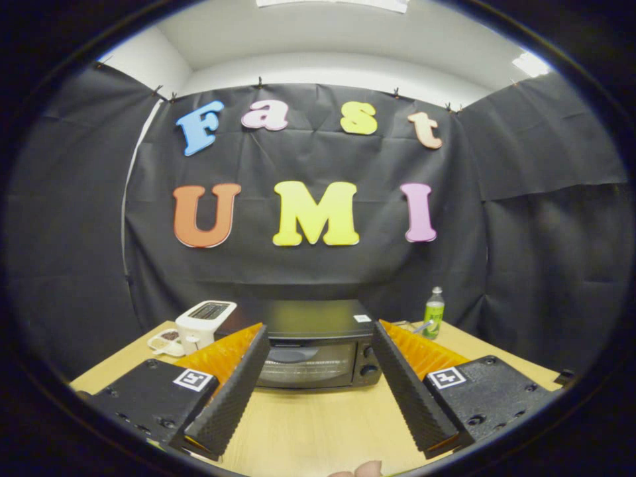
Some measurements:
Question: Compute the depth of the toaster oven at (316,344) in camera coordinates.
Answer: 29.6 cm

Question: Next, the distance between the small white dish at (166,340) and the green bottle at (433,313).
Answer: 76.8 cm

Question: Estimate the real-world distance between the white pop-up toaster at (205,321) and the toaster oven at (316,344).
Answer: 23.6 cm

Question: Depth to the small white dish at (166,340), please.
Answer: 43.2 cm

Question: Compute the norm of the vector from the spot at (488,226) to the spot at (476,378).
Answer: 109.8 cm

Question: What's the distance to the white pop-up toaster at (205,321) from the camera position?
Answer: 36.4 cm

Question: Of the green bottle at (433,313) and the spot at (488,226), which has the smaller depth?
Answer: the green bottle at (433,313)

Question: Next, the distance between the spot at (465,209) and the spot at (371,226).
Answer: 49.6 cm

